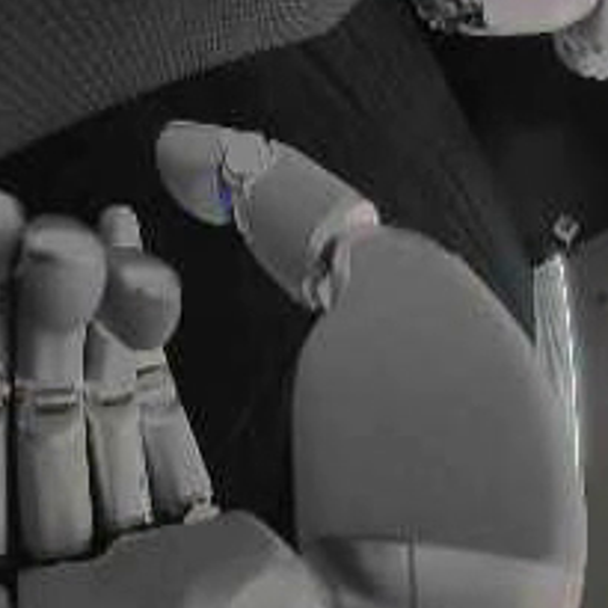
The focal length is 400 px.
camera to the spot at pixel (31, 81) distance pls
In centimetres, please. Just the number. 17.7
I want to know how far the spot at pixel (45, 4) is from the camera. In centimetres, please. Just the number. 14.6
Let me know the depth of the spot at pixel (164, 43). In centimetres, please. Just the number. 26.9
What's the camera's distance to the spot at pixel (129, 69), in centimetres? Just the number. 25.7
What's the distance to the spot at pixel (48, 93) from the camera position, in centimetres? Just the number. 20.0
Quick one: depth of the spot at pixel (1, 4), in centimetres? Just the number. 12.3
